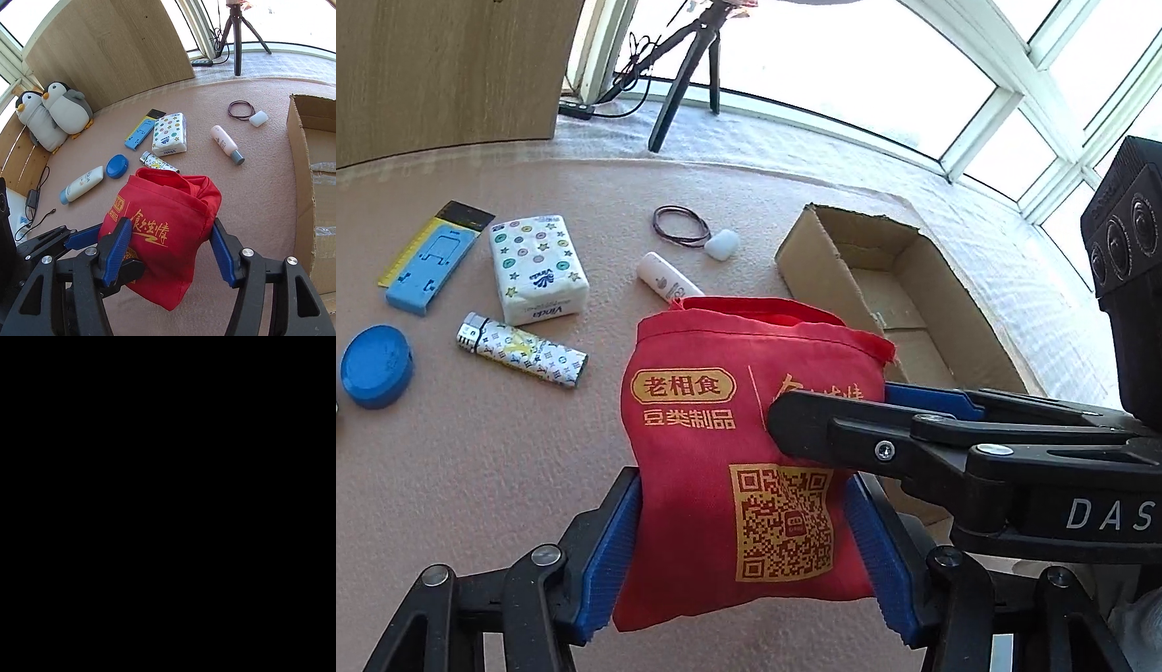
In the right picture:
Question: What is the distance between the camera and the star-printed tissue pack at x=537, y=267?
A. 23.6 cm B. 38.3 cm
Answer: A. 23.6 cm

Question: depth of the yellow ruler at x=408, y=253
A. 12.0 cm B. 22.7 cm
Answer: B. 22.7 cm

Question: Less than 30 cm from the camera: is that where the patterned lighter at x=520, y=352 is?
A. No B. Yes
Answer: B. Yes

